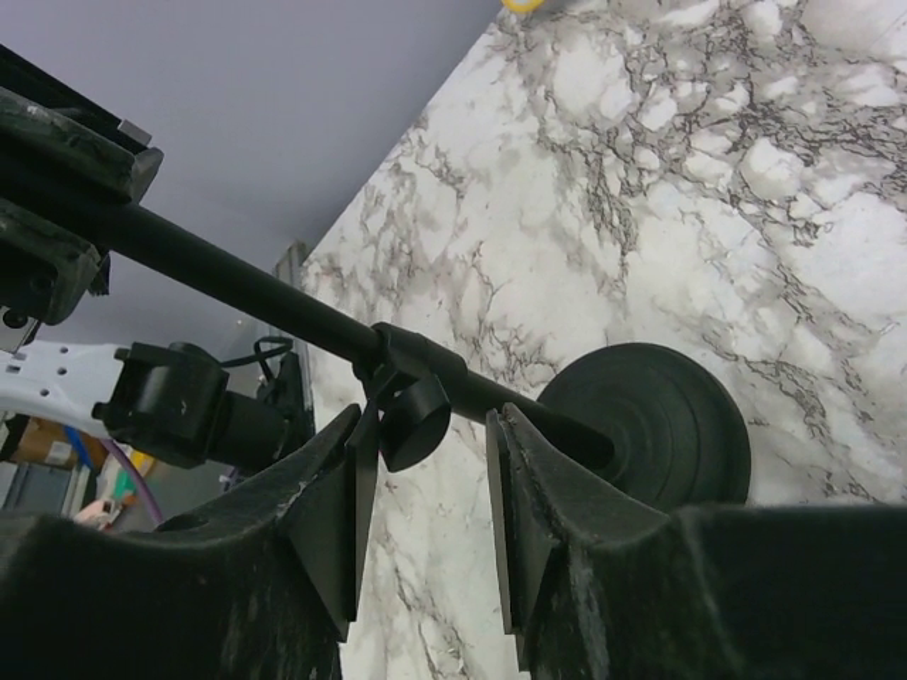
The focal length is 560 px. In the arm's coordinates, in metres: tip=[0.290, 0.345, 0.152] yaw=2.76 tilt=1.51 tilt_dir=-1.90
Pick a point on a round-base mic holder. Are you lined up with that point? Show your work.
Round-base mic holder: at (672, 421)
Where the gripper would land if lowered vertically: (436, 416)
Offset right in the picture ≈ 0.018 m
Offset up in the picture ≈ 0.035 m
Picture right, in the arm's axes = (cos(yaw), sin(yaw)) = (cos(2.76), sin(2.76)) = (-0.928, 0.372)
Picture up, in the arm's axes = (-sin(yaw), cos(yaw)) = (-0.372, -0.928)
Move = offset right × picture right + offset up × picture up = 0.018 × (-0.928, 0.372) + 0.035 × (-0.372, -0.928) = (-0.030, -0.026) m
Target = tip + move = (0.290, 0.345) + (-0.030, -0.026) = (0.260, 0.319) m
Length of the move = √((-0.030)² + (-0.026)²) = 0.040 m
Lined up (within 0.02 m)? 0.040 ≥ 0.02, so no
